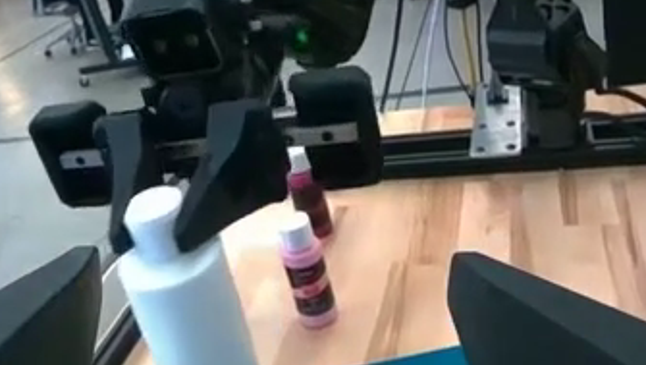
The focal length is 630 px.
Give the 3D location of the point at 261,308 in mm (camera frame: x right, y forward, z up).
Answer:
(-58, 576, -115)

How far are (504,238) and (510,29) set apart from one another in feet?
0.63

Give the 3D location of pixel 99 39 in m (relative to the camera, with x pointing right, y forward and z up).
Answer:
(-1.620, 4.311, 1.037)

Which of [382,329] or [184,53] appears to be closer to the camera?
[184,53]

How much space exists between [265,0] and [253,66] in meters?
0.05

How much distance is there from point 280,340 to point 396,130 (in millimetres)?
363

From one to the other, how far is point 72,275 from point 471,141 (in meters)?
0.67

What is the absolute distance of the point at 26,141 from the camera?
3713 mm

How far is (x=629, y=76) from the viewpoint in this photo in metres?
0.97

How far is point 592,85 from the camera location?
636 millimetres

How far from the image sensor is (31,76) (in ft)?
15.80

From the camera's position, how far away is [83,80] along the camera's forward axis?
173.99 inches

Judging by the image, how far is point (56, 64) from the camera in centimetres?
496.0

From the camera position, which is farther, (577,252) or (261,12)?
(577,252)

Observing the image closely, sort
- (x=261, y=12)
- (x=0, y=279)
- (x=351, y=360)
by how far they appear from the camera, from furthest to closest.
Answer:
(x=0, y=279) → (x=351, y=360) → (x=261, y=12)

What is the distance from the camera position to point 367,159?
12.48 inches

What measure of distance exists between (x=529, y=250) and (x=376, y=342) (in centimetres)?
16.4

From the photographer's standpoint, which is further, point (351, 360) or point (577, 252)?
point (577, 252)

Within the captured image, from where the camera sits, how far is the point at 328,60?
42.7 centimetres

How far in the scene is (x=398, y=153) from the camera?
0.75 m

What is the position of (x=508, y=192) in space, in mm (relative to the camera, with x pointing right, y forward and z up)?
(180, 659, -9)

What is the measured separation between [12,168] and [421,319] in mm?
3440

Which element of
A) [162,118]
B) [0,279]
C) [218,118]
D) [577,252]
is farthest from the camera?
[0,279]
